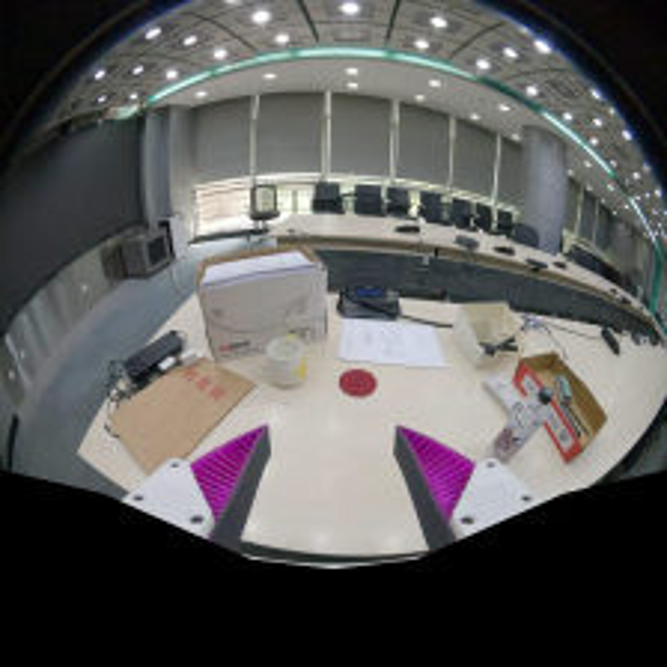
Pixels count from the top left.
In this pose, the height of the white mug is 8.5 cm.
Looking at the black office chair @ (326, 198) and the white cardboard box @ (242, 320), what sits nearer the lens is the white cardboard box.
